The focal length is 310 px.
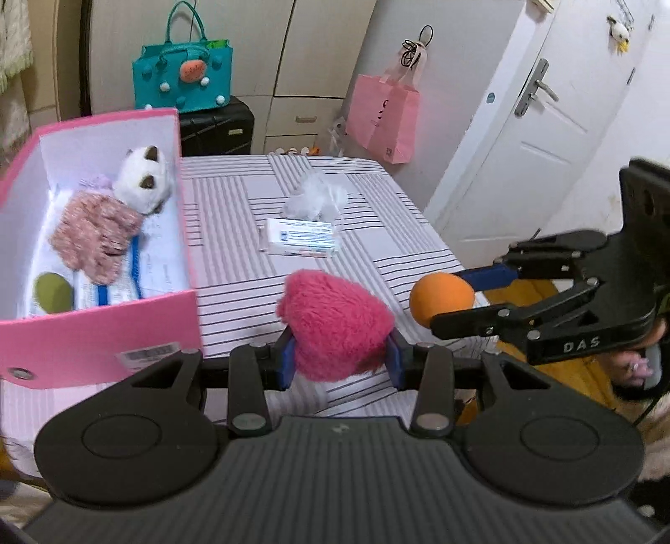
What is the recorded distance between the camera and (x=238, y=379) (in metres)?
0.082

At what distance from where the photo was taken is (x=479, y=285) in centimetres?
22.0

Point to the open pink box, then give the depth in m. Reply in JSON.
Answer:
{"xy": [100, 331], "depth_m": 0.148}

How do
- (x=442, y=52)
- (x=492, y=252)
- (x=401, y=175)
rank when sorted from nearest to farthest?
(x=442, y=52) → (x=401, y=175) → (x=492, y=252)

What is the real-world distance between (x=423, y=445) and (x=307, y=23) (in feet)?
4.114

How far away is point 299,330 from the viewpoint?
131mm

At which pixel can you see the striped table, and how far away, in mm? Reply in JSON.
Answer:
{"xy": [377, 247], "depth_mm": 413}

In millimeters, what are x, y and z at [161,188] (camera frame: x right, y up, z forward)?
(-207, 82, 319)

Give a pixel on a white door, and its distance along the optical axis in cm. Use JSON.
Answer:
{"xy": [541, 138], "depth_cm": 92.5}

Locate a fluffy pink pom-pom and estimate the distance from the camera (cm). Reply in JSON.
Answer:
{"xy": [336, 327], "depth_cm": 13.0}

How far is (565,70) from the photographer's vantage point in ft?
2.300

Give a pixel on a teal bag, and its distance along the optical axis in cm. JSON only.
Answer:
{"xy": [182, 80], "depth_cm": 69.3}

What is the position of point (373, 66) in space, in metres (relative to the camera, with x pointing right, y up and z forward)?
(0.140, 0.774, 1.089)

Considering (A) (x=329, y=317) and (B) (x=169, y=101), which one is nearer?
(A) (x=329, y=317)

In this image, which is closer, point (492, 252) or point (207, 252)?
point (207, 252)

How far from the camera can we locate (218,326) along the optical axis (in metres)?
0.272

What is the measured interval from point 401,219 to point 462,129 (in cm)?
53.2

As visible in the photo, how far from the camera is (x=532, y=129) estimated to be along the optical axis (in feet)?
2.876

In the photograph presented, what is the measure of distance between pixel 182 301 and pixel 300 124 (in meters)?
1.259

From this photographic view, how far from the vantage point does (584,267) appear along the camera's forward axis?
0.164 metres

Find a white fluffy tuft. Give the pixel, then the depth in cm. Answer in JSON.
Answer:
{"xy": [315, 200], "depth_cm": 37.9}

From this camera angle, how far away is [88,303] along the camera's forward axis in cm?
21.5

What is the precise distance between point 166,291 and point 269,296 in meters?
0.105
